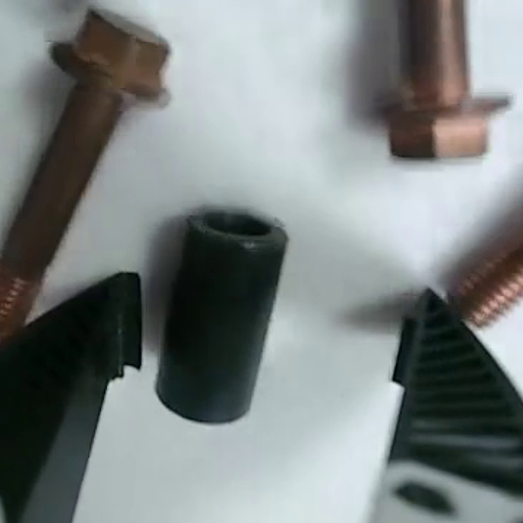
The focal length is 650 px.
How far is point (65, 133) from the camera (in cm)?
10.6
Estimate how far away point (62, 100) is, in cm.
11.1
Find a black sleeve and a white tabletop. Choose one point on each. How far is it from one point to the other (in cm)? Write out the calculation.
Black sleeve: pixel (220, 314), depth ≈ 10.7 cm
White tabletop: pixel (305, 117), depth ≈ 11.1 cm
Gap across the image ≈ 3.6 cm
Depth gap = 11.1 - 10.7 = 0.4 cm
Distance = sqrt(gap across the image^2 + depth gap^2) = sqrt(3.6^2 + 0.4^2) = 3.6 cm
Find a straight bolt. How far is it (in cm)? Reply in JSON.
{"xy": [434, 2], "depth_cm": 9.7}
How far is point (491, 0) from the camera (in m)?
0.103
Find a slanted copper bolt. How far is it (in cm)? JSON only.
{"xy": [58, 182], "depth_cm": 10.9}
